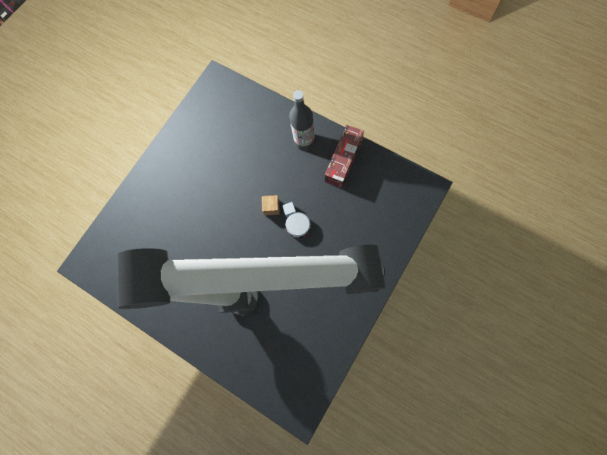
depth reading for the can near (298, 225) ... 1.3 m
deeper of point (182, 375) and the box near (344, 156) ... point (182, 375)
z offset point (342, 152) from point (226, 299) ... 0.3 m
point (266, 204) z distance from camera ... 1.3 m
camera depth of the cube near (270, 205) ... 1.3 m
